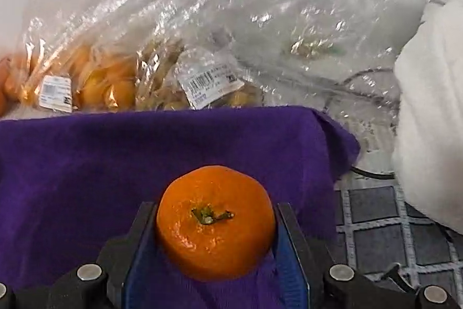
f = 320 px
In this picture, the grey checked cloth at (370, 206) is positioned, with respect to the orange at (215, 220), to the right.
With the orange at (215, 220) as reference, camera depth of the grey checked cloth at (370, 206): farther.
